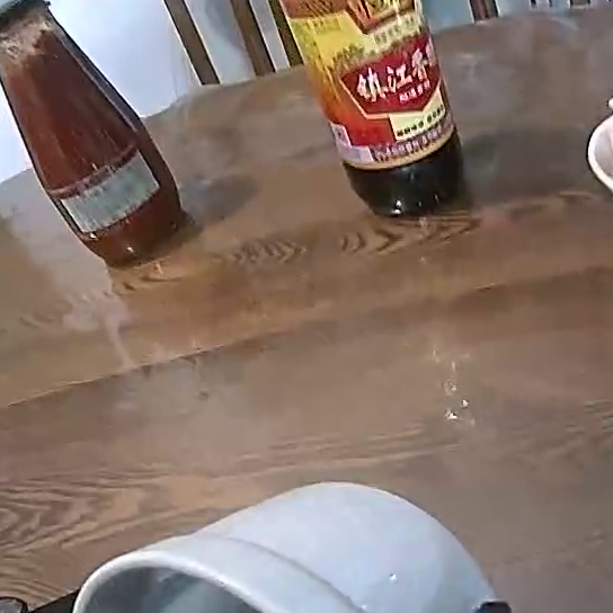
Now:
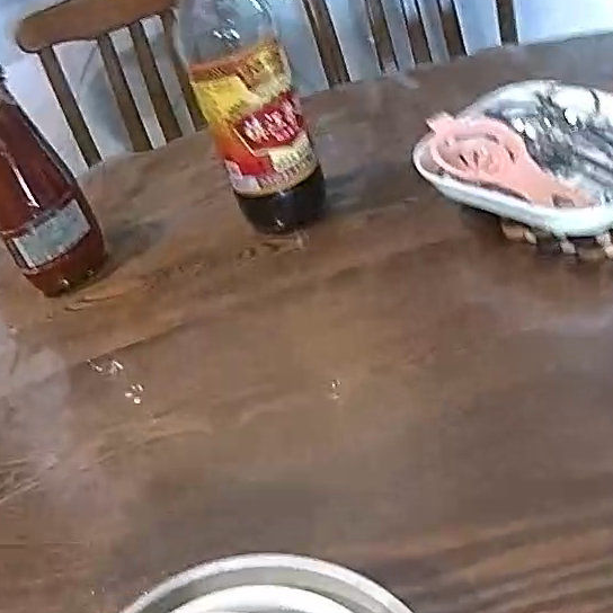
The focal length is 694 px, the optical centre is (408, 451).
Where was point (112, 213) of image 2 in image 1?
[196, 158]
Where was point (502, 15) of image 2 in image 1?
out of view
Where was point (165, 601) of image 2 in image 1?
out of view
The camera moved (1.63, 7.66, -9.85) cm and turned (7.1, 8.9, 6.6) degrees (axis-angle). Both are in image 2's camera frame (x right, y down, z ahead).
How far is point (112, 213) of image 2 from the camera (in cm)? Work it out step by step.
In image 1: (196, 158)
Lens distortion: too large to triangulate
Estimated depth: about 55.6 cm
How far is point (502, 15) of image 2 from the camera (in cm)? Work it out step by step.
In image 1: out of view, so can't triangulate
Estimated depth: about 108.5 cm
